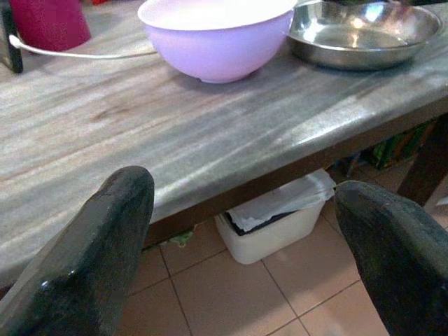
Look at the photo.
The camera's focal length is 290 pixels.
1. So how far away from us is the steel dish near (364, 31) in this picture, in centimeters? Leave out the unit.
33
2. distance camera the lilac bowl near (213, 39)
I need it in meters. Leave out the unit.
0.22
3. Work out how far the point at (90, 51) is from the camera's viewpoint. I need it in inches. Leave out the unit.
14
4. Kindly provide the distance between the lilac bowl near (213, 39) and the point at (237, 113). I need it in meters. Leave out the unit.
0.06
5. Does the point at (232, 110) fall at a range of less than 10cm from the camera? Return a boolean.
false
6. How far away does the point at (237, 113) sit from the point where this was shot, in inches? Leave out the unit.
9
